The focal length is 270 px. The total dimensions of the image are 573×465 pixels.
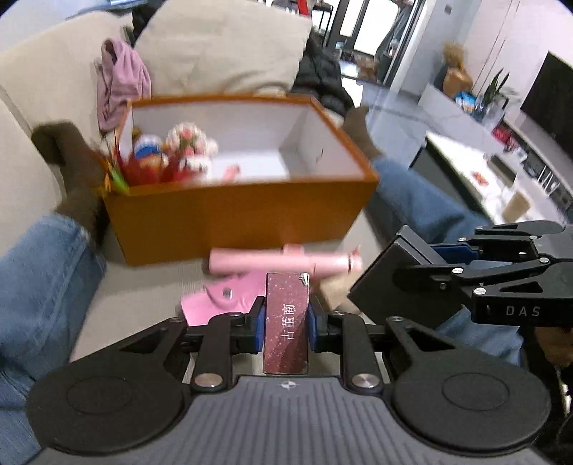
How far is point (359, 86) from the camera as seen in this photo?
237.3 cm

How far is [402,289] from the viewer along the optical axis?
0.562ft

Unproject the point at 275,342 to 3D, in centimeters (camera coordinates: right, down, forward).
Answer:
(-0.6, 5.0, 12.2)

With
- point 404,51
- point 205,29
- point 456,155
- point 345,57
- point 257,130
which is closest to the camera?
point 257,130

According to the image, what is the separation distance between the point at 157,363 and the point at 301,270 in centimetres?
24.2

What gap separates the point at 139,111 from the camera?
12.72 inches

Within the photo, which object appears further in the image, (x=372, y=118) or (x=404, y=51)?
(x=404, y=51)

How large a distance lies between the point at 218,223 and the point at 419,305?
0.675 feet

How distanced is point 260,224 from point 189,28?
0.571m

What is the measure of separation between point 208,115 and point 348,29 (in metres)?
3.931

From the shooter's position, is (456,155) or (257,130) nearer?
(257,130)

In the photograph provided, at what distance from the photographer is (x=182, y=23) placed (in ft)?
1.525

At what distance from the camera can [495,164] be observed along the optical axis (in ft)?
2.778

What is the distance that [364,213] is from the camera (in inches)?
17.55

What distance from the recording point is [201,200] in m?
0.239

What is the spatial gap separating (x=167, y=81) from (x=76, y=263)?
46.4 cm

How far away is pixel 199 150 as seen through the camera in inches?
13.63

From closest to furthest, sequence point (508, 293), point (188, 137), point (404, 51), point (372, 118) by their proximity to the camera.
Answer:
point (508, 293), point (188, 137), point (372, 118), point (404, 51)

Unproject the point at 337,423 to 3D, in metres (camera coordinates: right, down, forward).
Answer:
(0.010, 0.039, 0.046)

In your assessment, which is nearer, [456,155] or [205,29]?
[205,29]

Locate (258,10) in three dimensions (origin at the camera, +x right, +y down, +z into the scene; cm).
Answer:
(-8.1, -63.4, 53.2)

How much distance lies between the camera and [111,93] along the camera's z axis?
418 mm

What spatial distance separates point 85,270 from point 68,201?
0.377ft
